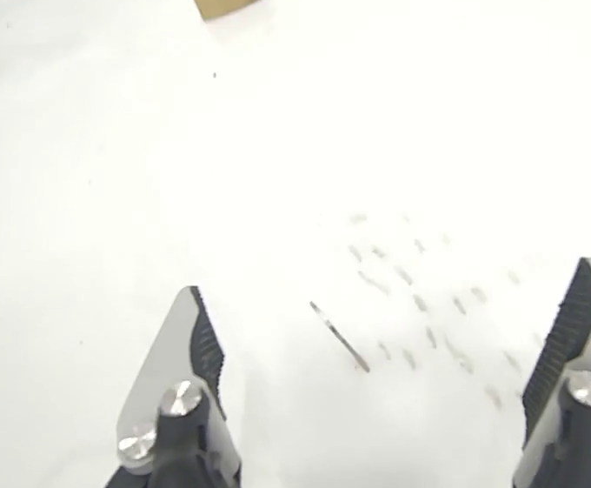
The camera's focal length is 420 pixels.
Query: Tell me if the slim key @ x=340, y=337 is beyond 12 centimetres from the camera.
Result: Yes.
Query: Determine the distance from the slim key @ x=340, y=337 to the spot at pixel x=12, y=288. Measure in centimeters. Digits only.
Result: 17.1
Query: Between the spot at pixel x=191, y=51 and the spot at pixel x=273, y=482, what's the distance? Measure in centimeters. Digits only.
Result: 25.3
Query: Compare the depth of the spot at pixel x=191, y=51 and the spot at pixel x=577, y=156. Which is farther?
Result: spot at pixel x=191, y=51
